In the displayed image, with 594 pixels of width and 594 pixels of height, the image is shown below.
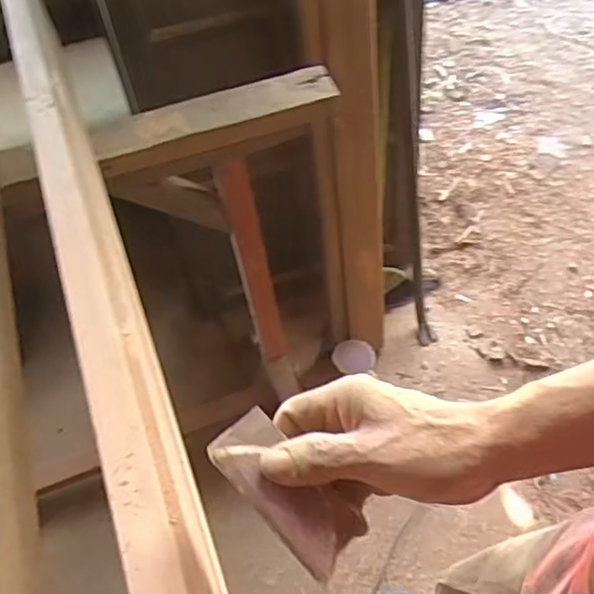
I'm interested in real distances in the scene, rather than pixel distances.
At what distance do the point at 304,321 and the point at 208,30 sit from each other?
717 millimetres

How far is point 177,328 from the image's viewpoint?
1623 millimetres

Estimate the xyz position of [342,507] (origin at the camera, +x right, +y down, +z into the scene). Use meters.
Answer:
(0.026, 0.119, 0.357)

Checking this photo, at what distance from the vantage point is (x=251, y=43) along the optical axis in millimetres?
1241

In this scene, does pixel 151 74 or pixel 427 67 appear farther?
pixel 427 67

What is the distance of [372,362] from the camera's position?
1.483 m

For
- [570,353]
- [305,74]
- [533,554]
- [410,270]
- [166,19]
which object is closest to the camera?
[533,554]

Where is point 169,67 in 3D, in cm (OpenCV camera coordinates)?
(-25.5, -45.9, 126.4)

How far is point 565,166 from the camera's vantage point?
196.7 centimetres

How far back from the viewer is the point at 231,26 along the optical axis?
3.964ft

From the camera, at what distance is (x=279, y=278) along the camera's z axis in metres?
1.593

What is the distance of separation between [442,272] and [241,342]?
0.590 meters

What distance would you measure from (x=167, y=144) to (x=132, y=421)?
52.0 cm

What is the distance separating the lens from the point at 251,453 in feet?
1.192

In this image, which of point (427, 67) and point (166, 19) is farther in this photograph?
point (427, 67)

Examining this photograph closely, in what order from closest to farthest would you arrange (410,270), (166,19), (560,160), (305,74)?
(305,74) < (166,19) < (410,270) < (560,160)

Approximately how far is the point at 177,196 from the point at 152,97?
45.9 centimetres

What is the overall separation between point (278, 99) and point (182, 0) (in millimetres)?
447

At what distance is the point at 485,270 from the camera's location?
1741mm

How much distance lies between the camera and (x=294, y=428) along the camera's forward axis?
0.385 meters

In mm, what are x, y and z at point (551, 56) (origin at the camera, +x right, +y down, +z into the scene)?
(957, -904, 2376)

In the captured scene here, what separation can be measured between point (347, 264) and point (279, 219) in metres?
0.191

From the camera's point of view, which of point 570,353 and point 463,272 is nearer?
point 570,353
